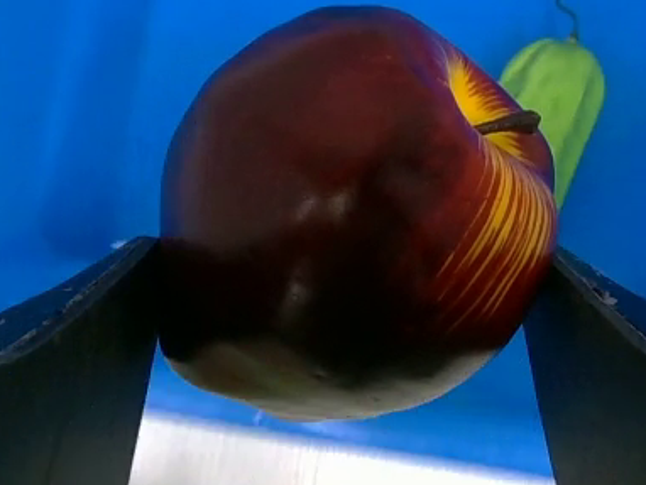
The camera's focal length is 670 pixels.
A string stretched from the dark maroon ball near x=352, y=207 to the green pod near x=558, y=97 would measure 20.4 centimetres.
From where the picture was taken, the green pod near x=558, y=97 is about 27.9 centimetres away.
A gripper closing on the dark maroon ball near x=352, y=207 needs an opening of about 7.2 centimetres.
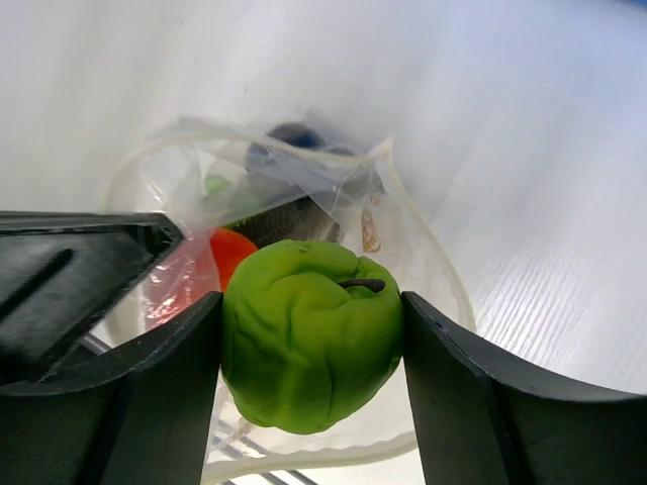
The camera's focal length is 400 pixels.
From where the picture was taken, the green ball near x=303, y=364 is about 11.3 centimetres away.
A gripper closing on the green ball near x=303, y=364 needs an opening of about 5.8 centimetres.
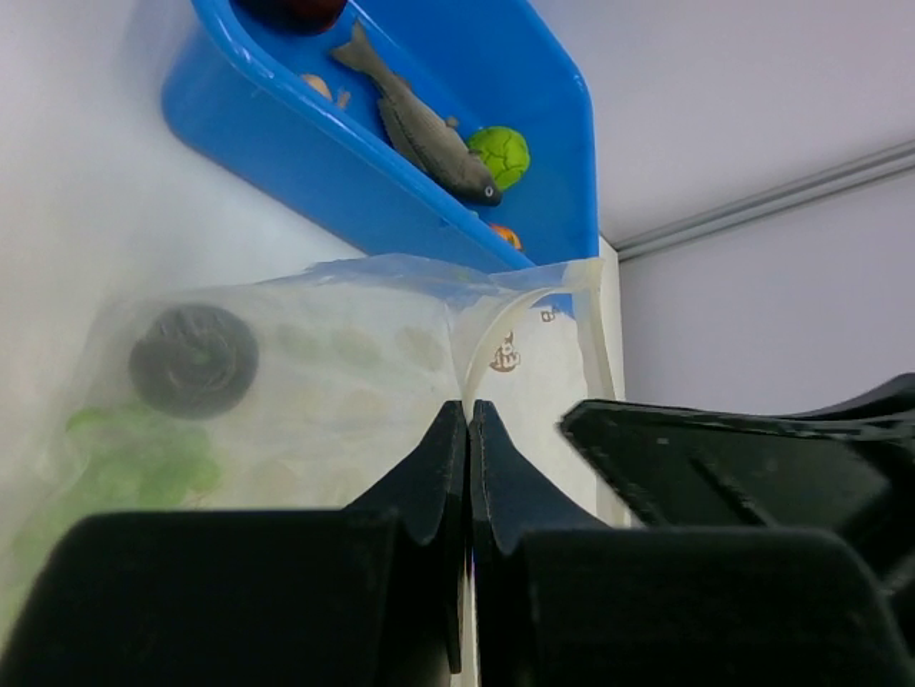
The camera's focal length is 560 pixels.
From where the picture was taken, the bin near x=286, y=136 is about 33.1 centimetres away.
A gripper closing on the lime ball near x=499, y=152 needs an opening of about 5.0 centimetres.
